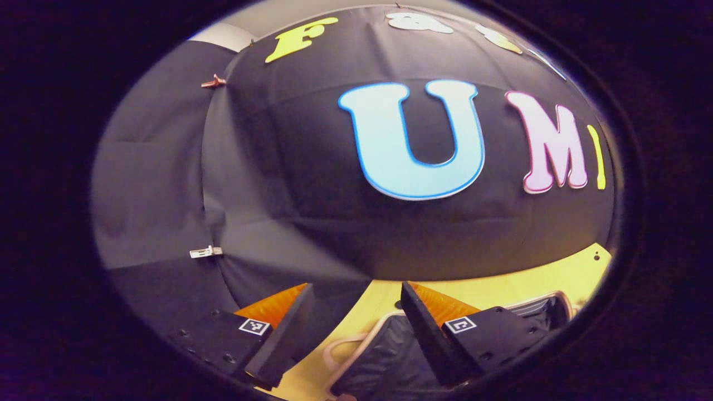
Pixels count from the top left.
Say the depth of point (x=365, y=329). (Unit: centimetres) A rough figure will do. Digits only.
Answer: 31
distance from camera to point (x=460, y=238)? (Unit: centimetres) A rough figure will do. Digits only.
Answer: 37
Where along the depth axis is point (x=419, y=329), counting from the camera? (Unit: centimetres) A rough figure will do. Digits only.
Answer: 8
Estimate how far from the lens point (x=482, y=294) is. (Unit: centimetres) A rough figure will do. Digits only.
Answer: 34
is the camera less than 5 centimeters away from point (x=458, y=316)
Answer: no
